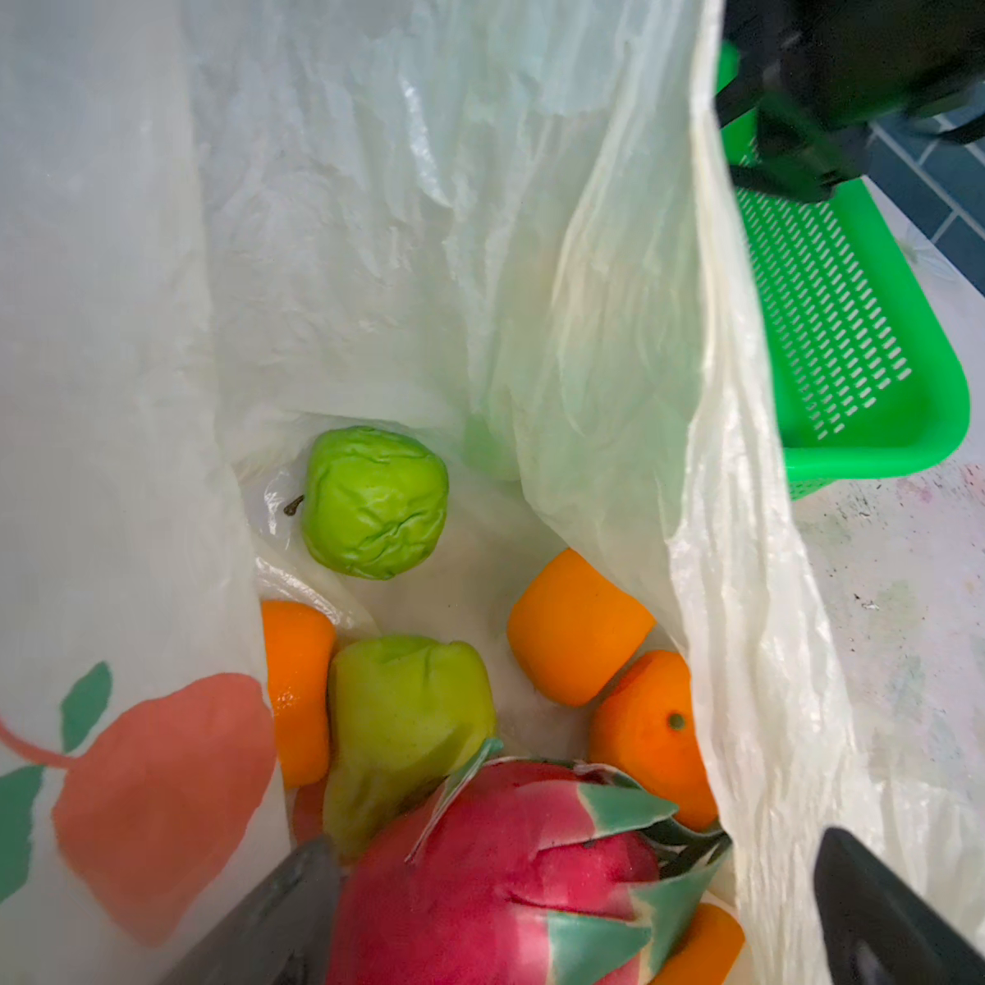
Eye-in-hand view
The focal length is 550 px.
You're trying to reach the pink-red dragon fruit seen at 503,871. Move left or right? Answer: left
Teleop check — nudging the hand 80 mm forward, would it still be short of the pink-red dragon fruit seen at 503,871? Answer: Nope.
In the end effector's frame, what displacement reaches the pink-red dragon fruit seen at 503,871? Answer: 20 mm to the left, 80 mm down, 52 mm forward.
